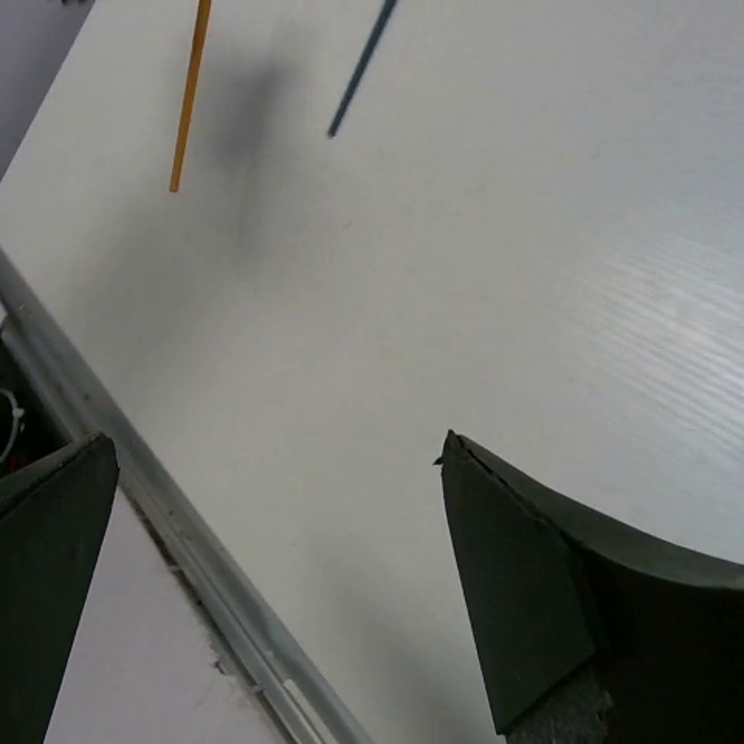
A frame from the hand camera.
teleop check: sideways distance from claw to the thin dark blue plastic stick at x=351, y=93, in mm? Right by 34mm
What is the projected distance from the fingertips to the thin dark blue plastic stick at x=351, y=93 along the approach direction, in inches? 12.0in
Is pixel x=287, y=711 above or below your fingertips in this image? Below
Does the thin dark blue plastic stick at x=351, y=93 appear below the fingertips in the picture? No
